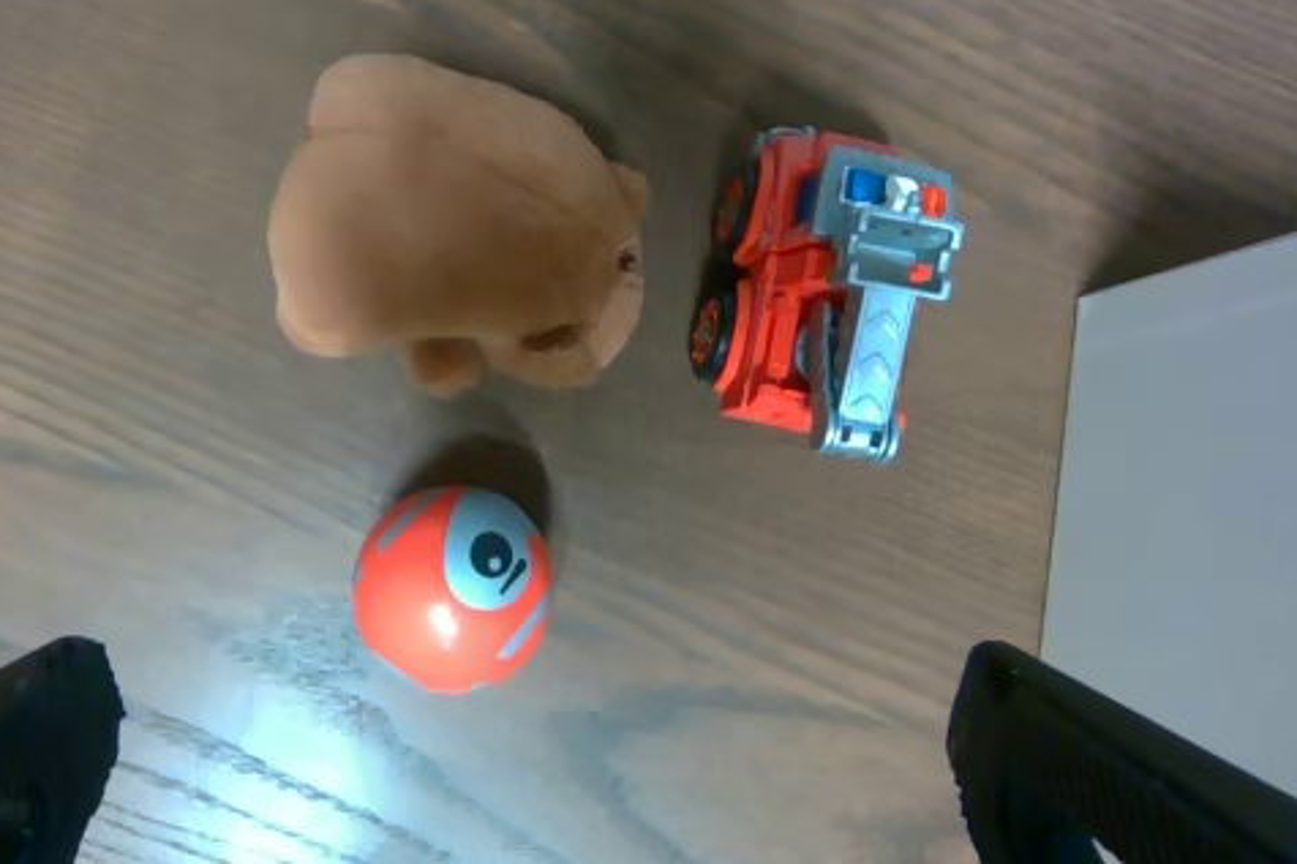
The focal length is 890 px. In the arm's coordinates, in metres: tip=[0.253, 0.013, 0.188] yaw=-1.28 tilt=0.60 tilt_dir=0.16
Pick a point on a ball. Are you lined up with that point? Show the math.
Ball: at (453, 590)
Going straight down, the gripper lands at: (469, 574)
Offset right in the picture ≈ -0.005 m
Offset up in the picture ≈ -0.005 m
Picture right, in the arm's axes = (cos(yaw), sin(yaw)) = (cos(-1.28), sin(-1.28)) = (0.287, -0.958)
Picture up, in the arm's axes = (-sin(yaw), cos(yaw)) = (0.958, 0.287)
Move = offset right × picture right + offset up × picture up = -0.005 × (0.287, -0.958) + (-0.005) × (0.958, 0.287) = (-0.006, 0.003) m
Target = tip + move = (0.253, 0.013) + (-0.006, 0.003) = (0.247, 0.016) m
Length of the move = √((-0.006)² + 0.003²) = 0.007 m
Lined up (within 0.02 m)? 0.007 < 0.02, so yes
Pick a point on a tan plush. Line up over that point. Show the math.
Tan plush: at (448, 222)
Going straight down, the gripper lands at: (469, 574)
Offset right in the picture ≈ -0.008 m
Offset up in the picture ≈ 0.086 m
Picture right, in the arm's axes = (cos(yaw), sin(yaw)) = (cos(-1.28), sin(-1.28)) = (0.287, -0.958)
Picture up, in the arm's axes = (-sin(yaw), cos(yaw)) = (0.958, 0.287)
Move = offset right × picture right + offset up × picture up = -0.008 × (0.287, -0.958) + 0.086 × (0.958, 0.287) = (0.080, 0.032) m
Target = tip + move = (0.253, 0.013) + (0.080, 0.032) = (0.333, 0.045) m
Length of the move = √(0.080² + 0.032²) = 0.086 m
Lined up to begin with (within 0.02 m)? 0.086 ≥ 0.02, so no
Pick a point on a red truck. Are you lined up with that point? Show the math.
Red truck: at (829, 292)
Going straight down, the gripper lands at: (469, 574)
Offset right in the picture ≈ 0.097 m
Offset up in the picture ≈ 0.076 m
Picture right, in the arm's axes = (cos(yaw), sin(yaw)) = (cos(-1.28), sin(-1.28)) = (0.287, -0.958)
Picture up, in the arm's axes = (-sin(yaw), cos(yaw)) = (0.958, 0.287)
Move = offset right × picture right + offset up × picture up = 0.097 × (0.287, -0.958) + 0.076 × (0.958, 0.287) = (0.101, -0.071) m
Target = tip + move = (0.253, 0.013) + (0.101, -0.071) = (0.354, -0.058) m
Length of the move = √(0.101² + (-0.071)²) = 0.123 m
Lined up (within 0.02 m)? 0.123 ≥ 0.02, so no
